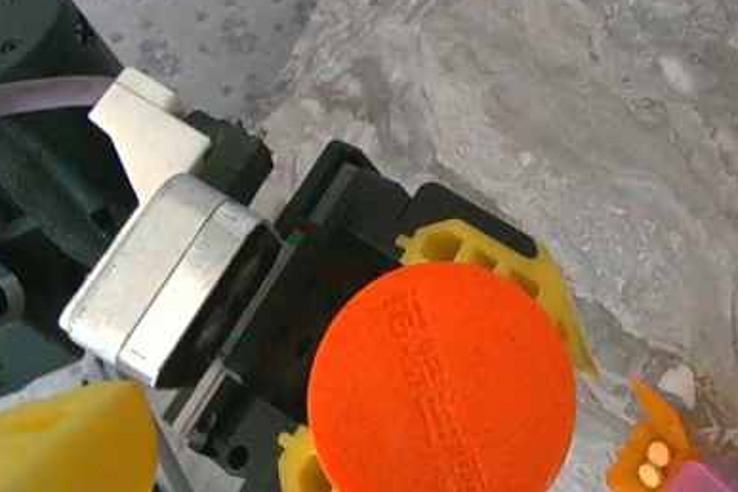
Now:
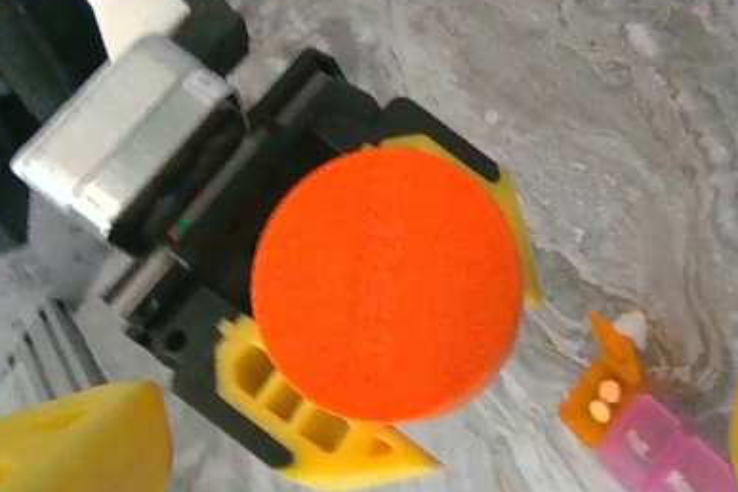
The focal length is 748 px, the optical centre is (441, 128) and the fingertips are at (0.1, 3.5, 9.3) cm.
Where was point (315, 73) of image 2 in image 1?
[343, 165]
